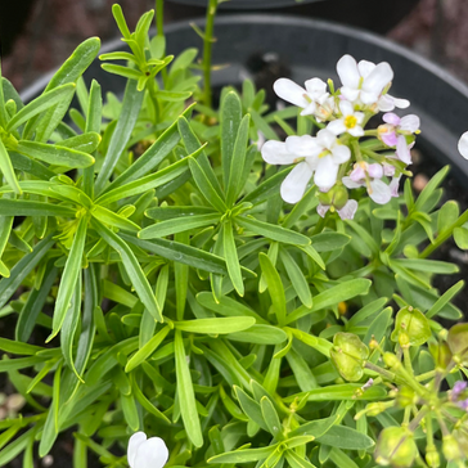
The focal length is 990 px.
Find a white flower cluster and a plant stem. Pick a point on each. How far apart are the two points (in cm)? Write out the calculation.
White flower cluster: at (345, 136), depth: about 14.0 cm
Plant stem: at (457, 224), depth: about 16.4 cm
Difference across the image: about 2.3 cm
Depth difference = 16.4 - 14.0 = 2.4 cm
Distance = sqrt(difference across the image^2 + depth difference^2) = sqrt(2.3^2 + 2.4^2) = 3.3 cm
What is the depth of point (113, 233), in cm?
14.7
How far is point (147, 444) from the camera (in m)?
0.143
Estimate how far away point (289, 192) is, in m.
0.145
